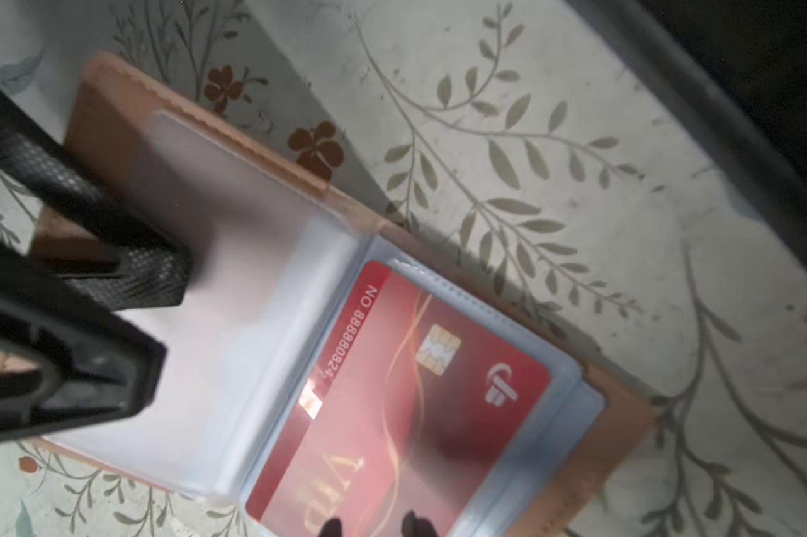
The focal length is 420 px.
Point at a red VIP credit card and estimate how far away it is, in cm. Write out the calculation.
Position in the image: (419, 397)
Edge pixels: (306, 381), (473, 494)
Size in the image = √((473 - 306)² + (494 - 381)²) = 202 px
True size ≈ 5.3 cm
Distance from the camera = focal length × true size / size in the image = 420 × 5.3 / 202 = 11.0 cm
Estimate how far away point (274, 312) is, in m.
0.114
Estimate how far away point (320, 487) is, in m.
0.121
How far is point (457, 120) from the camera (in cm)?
11.0
